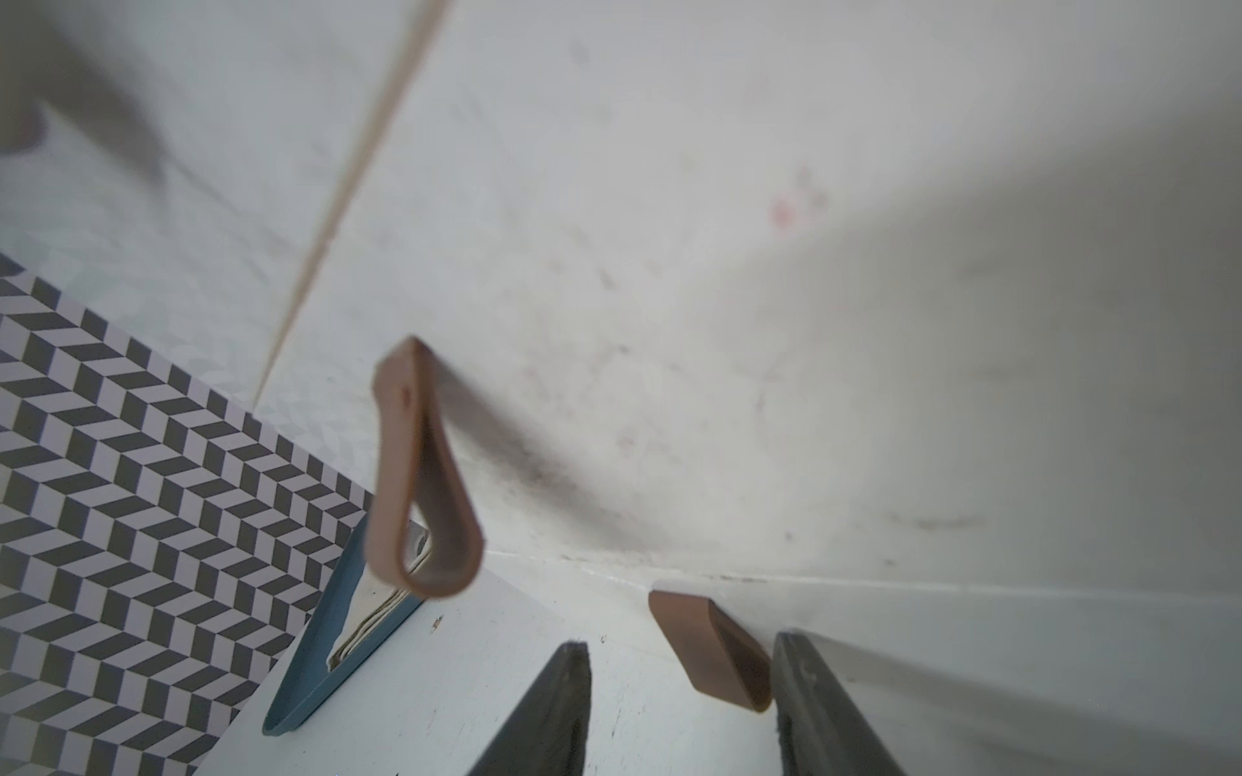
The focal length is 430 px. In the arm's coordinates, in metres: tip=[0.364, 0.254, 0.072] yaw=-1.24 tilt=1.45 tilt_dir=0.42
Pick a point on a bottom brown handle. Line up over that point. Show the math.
Bottom brown handle: pixel (713, 651)
Where the gripper would land: (654, 651)
Error right in the picture ≈ 0.008 m
Error up in the picture ≈ 0.004 m
Picture right, in the arm's axes = (cos(yaw), sin(yaw)) = (cos(-1.24), sin(-1.24)) = (0.325, -0.946)
Picture up, in the arm's axes = (-sin(yaw), cos(yaw)) = (0.946, 0.325)
Move = error right · picture right + error up · picture up = 0.008 · (0.325, -0.946) + 0.004 · (0.946, 0.325) = (0.006, -0.006) m
Goal = tip + move = (0.364, 0.254) + (0.006, -0.006) = (0.370, 0.248) m
Distance to move = √(0.006² + (-0.006)²) = 0.008 m
Lined up already (within 0.02 m)? 0.008 < 0.02, so yes
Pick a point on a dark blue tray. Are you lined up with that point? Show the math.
Dark blue tray: pixel (315, 664)
Where the gripper would land: (654, 651)
Error right in the picture ≈ -0.398 m
Error up in the picture ≈ 0.131 m (measured parallel to the ground, though from here the point appears below the landing spot)
Picture right, in the arm's axes = (cos(yaw), sin(yaw)) = (cos(-1.24), sin(-1.24)) = (0.325, -0.946)
Picture up, in the arm's axes = (-sin(yaw), cos(yaw)) = (0.946, 0.325)
Move = error right · picture right + error up · picture up = -0.398 · (0.325, -0.946) + 0.131 · (0.946, 0.325) = (-0.005, 0.419) m
Goal = tip + move = (0.364, 0.254) + (-0.005, 0.419) = (0.359, 0.673) m
Distance to move = √((-0.005)² + 0.419²) = 0.419 m
Lined up (within 0.02 m)? 0.419 ≥ 0.02, so no
